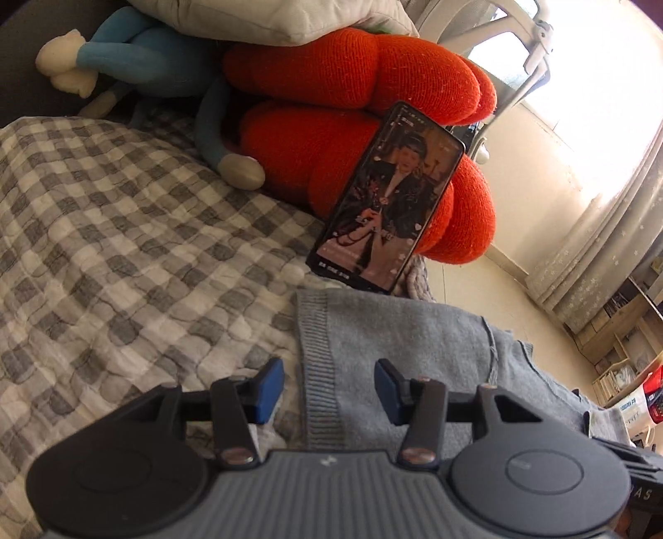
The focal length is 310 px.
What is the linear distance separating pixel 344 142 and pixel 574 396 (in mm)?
403

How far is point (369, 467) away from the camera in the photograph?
5.6cm

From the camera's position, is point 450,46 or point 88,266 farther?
point 450,46

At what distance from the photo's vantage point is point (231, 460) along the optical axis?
2.27 inches

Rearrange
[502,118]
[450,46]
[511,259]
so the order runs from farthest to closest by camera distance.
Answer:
[511,259] > [502,118] > [450,46]

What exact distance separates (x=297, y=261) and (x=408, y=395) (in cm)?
15.4

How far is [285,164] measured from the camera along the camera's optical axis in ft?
0.885

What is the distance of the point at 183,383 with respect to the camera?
0.428ft

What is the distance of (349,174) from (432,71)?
13.4cm

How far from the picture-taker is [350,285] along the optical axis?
24.5 centimetres

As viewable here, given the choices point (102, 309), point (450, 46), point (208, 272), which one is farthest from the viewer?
point (450, 46)

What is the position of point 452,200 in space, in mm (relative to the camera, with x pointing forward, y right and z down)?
(272, 121, -87)

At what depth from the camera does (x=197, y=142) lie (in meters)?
0.297

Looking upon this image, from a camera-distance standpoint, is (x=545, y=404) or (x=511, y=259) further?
(x=511, y=259)

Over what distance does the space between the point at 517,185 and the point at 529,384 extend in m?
2.023

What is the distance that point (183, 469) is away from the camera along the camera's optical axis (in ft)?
0.171

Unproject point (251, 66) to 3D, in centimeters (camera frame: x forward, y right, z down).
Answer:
(24.8, -7.7, -22.9)

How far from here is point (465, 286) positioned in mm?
1419

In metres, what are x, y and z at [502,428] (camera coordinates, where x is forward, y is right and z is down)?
(0.063, 0.044, 0.034)

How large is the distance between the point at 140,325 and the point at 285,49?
0.260 metres

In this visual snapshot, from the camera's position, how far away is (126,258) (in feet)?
0.533

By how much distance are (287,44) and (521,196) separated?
212.9 cm

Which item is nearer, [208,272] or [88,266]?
[88,266]
